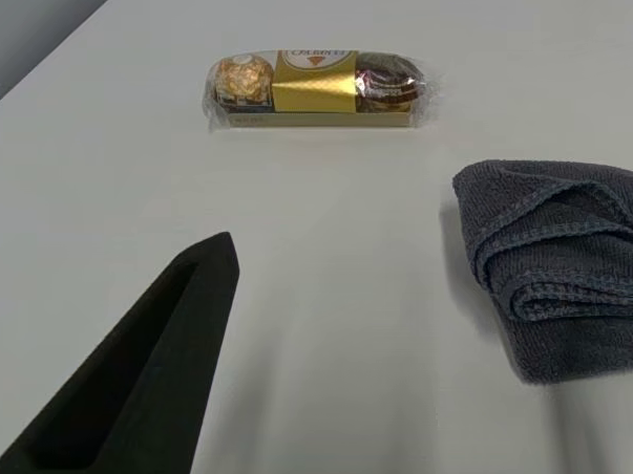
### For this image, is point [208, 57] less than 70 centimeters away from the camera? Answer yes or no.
yes

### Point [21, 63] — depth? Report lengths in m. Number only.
0.491

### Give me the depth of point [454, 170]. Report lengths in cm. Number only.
33.7

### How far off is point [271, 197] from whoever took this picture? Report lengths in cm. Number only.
33.3

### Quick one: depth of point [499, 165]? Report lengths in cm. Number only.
25.9

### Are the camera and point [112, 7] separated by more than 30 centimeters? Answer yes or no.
yes

